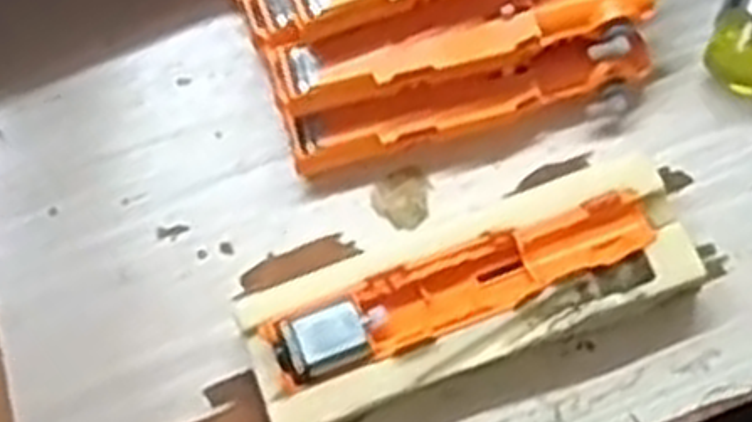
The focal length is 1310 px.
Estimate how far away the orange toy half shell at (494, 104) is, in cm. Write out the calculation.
Edge pixels: (294, 164), (650, 50)
True span: about 12.0 cm
Span in pixels = sqrt((650 - 294)^2 + (164 - 50)^2) = 374 px
Depth = focal length * true span / span in pixels = 1310 * 12.0 / 374 = 42.0 cm
